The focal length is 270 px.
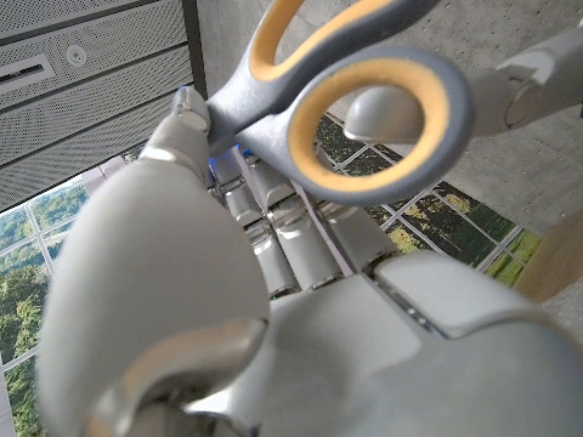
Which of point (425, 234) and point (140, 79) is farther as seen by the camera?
point (140, 79)

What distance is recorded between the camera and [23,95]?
0.926 m

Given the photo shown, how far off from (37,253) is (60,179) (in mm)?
986

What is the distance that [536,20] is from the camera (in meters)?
0.612

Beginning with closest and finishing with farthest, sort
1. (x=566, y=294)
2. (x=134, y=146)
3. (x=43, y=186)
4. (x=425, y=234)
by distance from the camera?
(x=566, y=294) < (x=425, y=234) < (x=43, y=186) < (x=134, y=146)

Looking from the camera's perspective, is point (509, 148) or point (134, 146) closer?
point (509, 148)

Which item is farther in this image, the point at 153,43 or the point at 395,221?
the point at 153,43

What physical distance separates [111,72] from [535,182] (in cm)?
152.8

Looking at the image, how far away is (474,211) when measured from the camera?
0.783m

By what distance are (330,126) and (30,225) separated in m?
0.840

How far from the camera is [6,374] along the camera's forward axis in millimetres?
368

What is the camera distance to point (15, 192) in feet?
3.465

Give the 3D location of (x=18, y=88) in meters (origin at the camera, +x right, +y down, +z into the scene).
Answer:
(-1.062, -0.471, 0.906)

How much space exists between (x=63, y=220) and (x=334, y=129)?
2.572ft

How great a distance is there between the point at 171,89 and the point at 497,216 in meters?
1.456

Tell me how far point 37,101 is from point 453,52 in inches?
56.78

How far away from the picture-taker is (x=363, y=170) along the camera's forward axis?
2.709 ft

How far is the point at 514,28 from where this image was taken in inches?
25.06

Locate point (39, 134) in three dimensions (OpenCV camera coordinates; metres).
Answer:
(-1.098, -0.341, 1.024)

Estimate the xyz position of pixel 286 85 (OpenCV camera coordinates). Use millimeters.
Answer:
(-2, -38, 86)

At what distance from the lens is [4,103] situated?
893 millimetres

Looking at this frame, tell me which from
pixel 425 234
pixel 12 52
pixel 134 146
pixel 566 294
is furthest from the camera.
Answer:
pixel 134 146

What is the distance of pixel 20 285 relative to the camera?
0.427m
